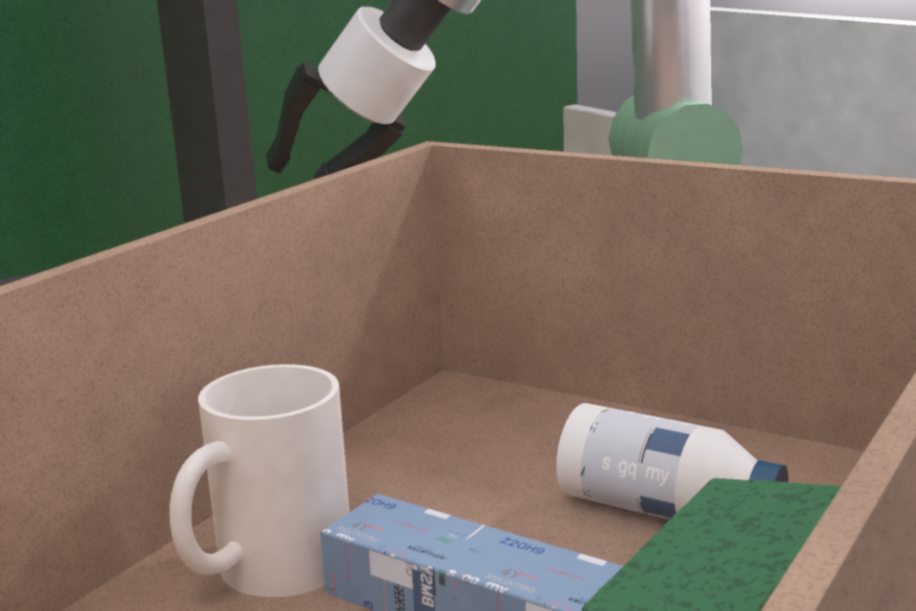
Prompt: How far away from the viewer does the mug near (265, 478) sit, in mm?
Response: Around 572 millimetres.

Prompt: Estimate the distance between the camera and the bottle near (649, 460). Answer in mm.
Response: Around 627 millimetres.

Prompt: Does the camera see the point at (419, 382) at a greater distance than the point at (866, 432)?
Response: Yes.

